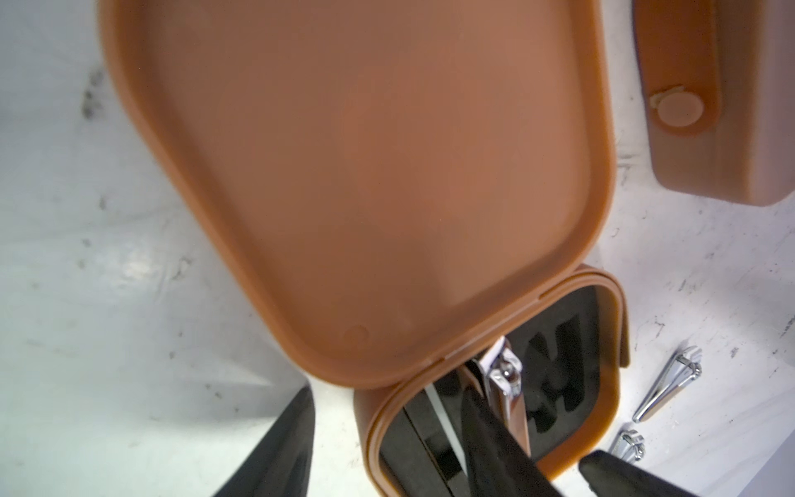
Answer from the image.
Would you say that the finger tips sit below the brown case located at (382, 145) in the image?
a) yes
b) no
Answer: a) yes
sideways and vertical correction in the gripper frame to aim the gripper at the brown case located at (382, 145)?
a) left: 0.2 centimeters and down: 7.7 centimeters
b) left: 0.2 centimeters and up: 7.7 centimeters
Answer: b) left: 0.2 centimeters and up: 7.7 centimeters
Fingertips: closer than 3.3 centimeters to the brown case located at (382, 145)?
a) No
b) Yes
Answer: a) No
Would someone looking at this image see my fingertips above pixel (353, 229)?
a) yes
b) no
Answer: b) no
